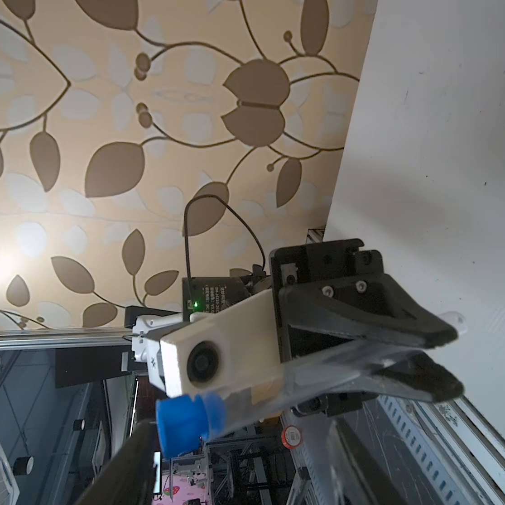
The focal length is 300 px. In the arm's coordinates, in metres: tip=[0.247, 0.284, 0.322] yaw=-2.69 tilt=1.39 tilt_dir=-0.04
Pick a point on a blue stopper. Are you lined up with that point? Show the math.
Blue stopper: at (185, 423)
Where the gripper would land if lowered straight down: (236, 439)
Gap right in the picture ~ -0.004 m
Gap up in the picture ~ 0.004 m
Picture right, in the arm's axes = (cos(yaw), sin(yaw)) = (cos(-2.69), sin(-2.69)) = (-0.900, -0.436)
Picture up, in the arm's axes = (-sin(yaw), cos(yaw)) = (0.436, -0.900)
Move = gap right * picture right + gap up * picture up = -0.004 * (-0.900, -0.436) + 0.004 * (0.436, -0.900) = (0.005, -0.002) m
New position = tip + move = (0.247, 0.284) + (0.005, -0.002) = (0.252, 0.282) m
Length of the move = sqrt(0.005**2 + (-0.002)**2) = 0.005 m
Lined up (within 0.02 m)? 0.005 < 0.02, so yes
